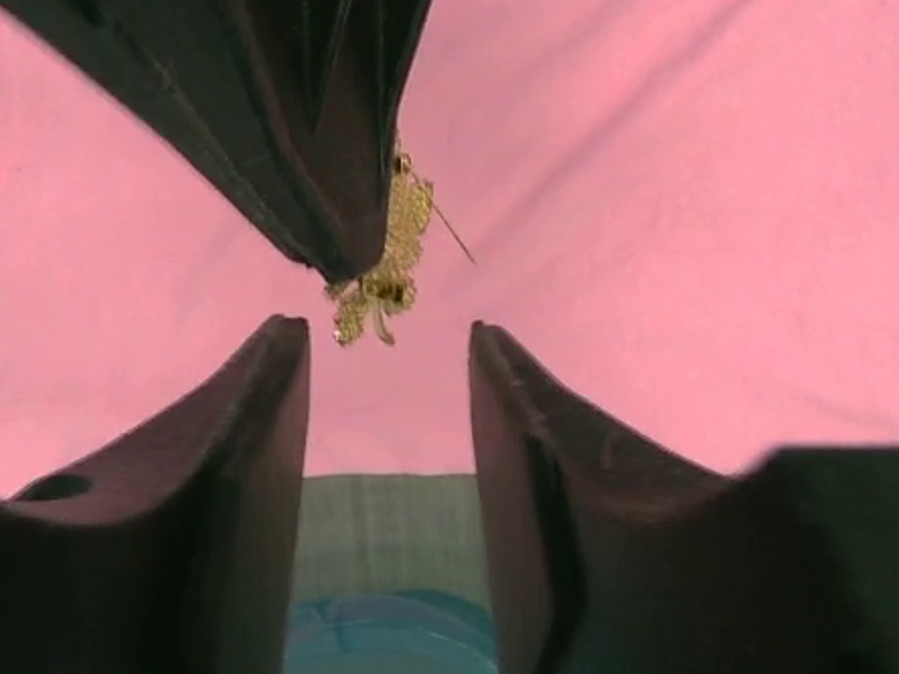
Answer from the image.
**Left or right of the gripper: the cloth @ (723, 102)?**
Pretty sure it's right.

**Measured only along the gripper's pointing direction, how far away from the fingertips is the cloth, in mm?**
Something like 203 mm.

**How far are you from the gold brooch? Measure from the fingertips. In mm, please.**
That's about 8 mm.

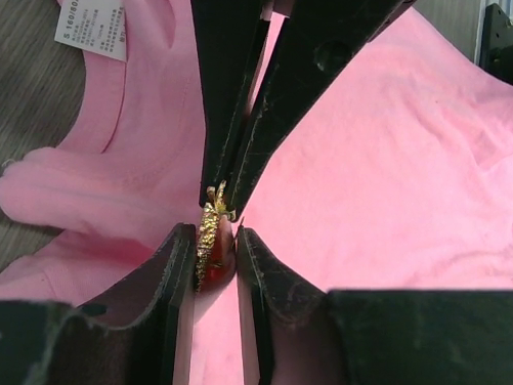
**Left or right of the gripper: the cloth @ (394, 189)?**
Pretty sure it's right.

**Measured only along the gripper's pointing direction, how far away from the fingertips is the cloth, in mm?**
Something like 131 mm.

